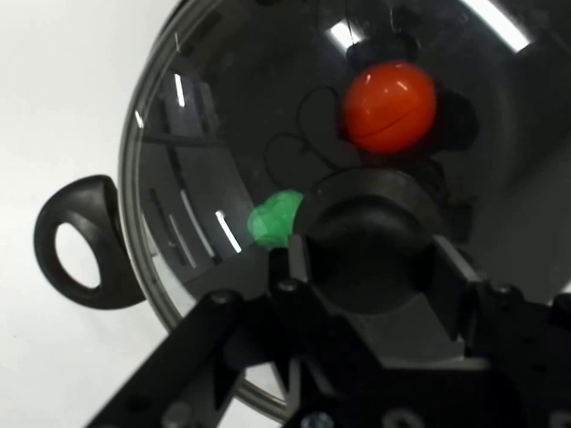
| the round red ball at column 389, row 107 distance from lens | 0.272m |
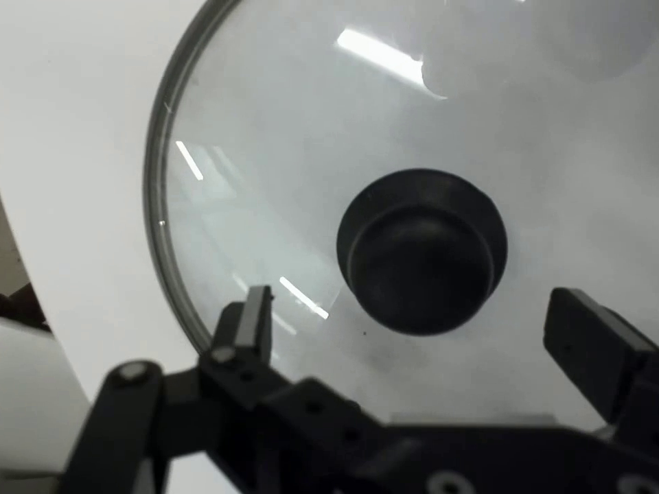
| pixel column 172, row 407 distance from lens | 0.107m |
